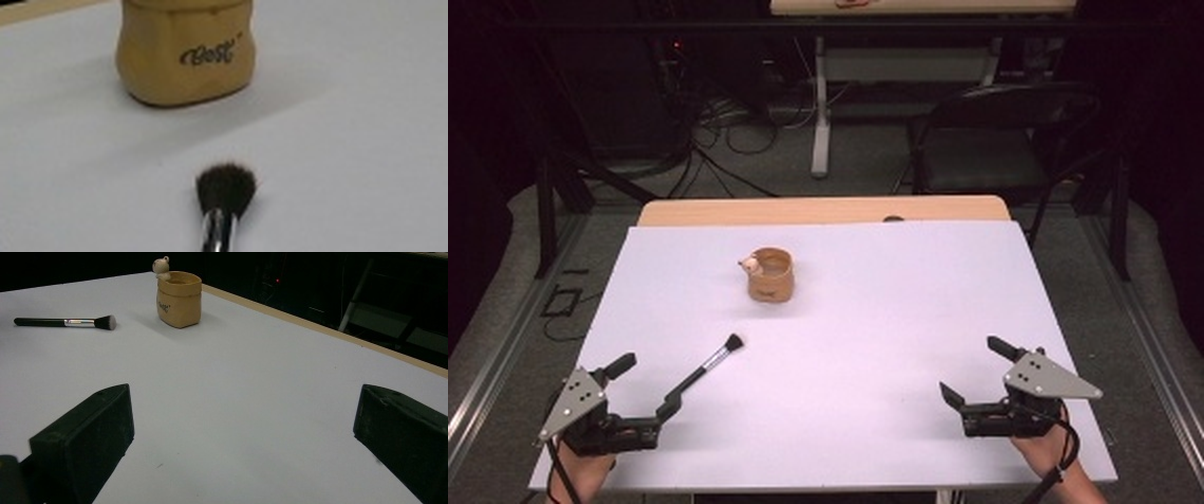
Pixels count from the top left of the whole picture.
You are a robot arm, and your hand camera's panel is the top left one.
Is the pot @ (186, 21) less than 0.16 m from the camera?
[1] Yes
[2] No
[2] No

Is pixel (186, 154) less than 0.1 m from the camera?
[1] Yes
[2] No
[2] No

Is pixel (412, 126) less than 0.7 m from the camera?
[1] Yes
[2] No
[1] Yes

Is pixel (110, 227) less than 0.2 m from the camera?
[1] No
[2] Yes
[1] No

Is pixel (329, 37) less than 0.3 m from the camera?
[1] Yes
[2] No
[2] No

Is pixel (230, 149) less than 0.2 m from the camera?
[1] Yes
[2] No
[2] No

